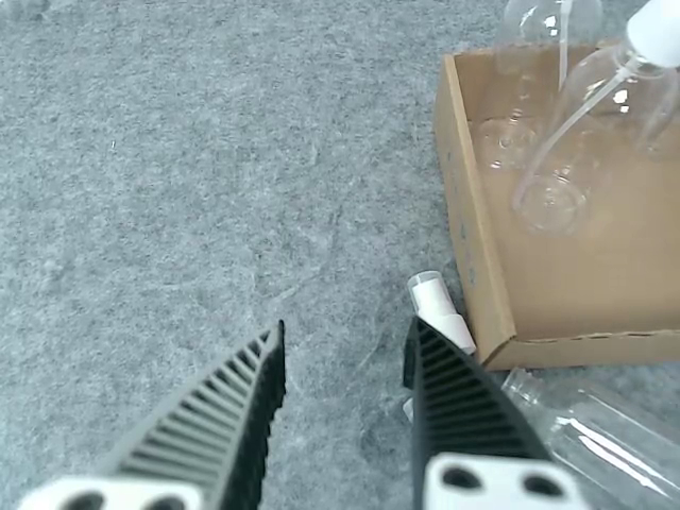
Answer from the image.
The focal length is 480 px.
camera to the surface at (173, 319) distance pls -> 24.6 cm
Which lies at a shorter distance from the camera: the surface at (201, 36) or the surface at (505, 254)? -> the surface at (505, 254)
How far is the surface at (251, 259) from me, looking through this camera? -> 25.9 cm
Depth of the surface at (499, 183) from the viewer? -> 27.2 cm
